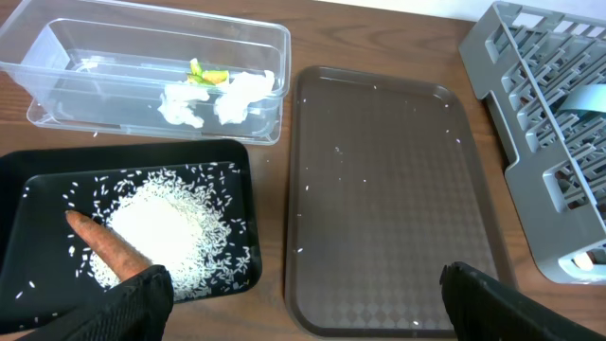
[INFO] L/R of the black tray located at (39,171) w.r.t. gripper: left
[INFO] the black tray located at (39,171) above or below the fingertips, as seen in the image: above
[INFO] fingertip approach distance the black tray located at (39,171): 250 millimeters
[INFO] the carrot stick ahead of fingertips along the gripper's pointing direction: 174 millimeters
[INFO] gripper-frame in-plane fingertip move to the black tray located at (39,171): left: 313 millimeters / down: 87 millimeters
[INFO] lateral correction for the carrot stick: left
